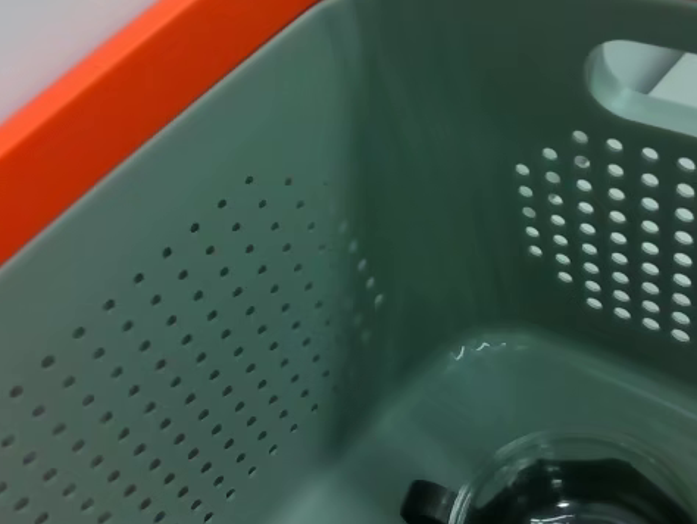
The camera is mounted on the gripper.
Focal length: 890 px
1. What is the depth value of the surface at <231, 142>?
About 23.4 centimetres.
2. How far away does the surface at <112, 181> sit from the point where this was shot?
Close to 21.5 centimetres.
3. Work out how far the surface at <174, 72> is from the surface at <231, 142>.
About 2.7 centimetres apart.
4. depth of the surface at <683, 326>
Close to 29.0 centimetres.
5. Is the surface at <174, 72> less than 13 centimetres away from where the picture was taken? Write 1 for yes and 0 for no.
0
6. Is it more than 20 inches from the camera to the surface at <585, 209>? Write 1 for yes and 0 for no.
0
